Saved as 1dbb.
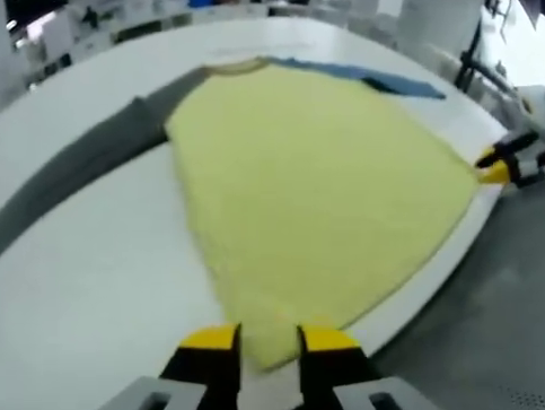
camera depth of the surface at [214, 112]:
0.276 meters
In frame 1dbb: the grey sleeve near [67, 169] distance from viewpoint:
0.214 meters
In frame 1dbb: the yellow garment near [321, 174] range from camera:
0.216 meters
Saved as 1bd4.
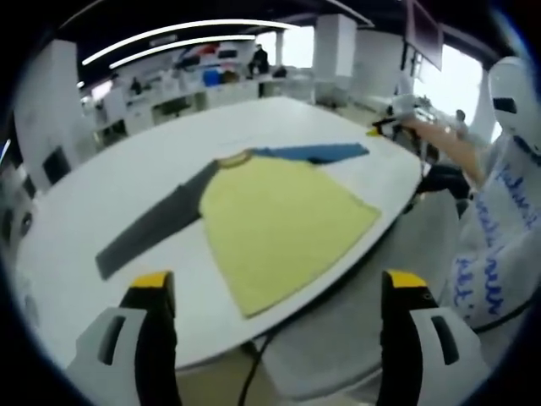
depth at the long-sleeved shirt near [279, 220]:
0.378 meters
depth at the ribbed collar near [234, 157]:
0.556 meters
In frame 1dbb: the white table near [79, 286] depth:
0.137 meters
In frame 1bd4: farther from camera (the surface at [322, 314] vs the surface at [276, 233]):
the surface at [276, 233]
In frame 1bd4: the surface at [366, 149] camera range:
0.645 meters
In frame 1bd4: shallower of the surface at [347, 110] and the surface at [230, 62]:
the surface at [347, 110]
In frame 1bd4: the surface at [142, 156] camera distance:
0.603 meters
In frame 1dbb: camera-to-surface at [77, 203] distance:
0.186 meters
